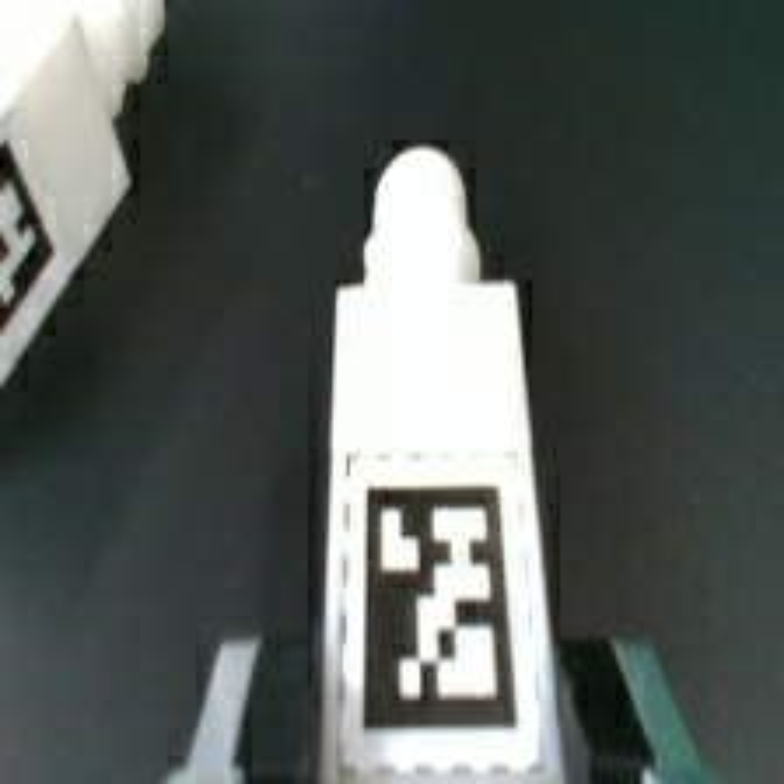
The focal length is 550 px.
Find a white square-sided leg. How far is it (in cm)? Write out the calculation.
Position in the image: (439, 386)
Edge pixels: (330, 465), (530, 465)
Span in pixels = 530 - 330 = 200 px
True span ≈ 2.7 cm
Distance from the camera = focal length · true span / span in pixels = 550 · 2.7 / 200 = 7.4 cm
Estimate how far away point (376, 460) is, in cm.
7.6
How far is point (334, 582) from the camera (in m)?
0.071
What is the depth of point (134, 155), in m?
0.150
